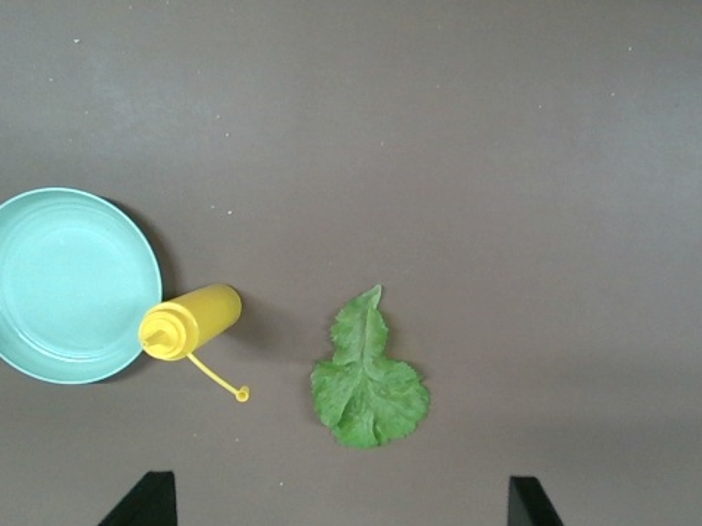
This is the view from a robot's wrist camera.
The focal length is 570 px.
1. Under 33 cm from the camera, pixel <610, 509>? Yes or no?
No
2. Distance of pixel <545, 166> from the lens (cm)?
56.0 cm or so.
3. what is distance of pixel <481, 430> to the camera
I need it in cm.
Pixel <481, 430> sits about 59.0 cm away.
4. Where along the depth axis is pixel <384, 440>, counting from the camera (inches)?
Pixel <384, 440> sits about 23.4 in away.
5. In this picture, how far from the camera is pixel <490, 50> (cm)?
Maybe 55.3 cm.
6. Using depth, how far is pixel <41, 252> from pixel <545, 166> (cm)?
They're about 52.0 cm apart.
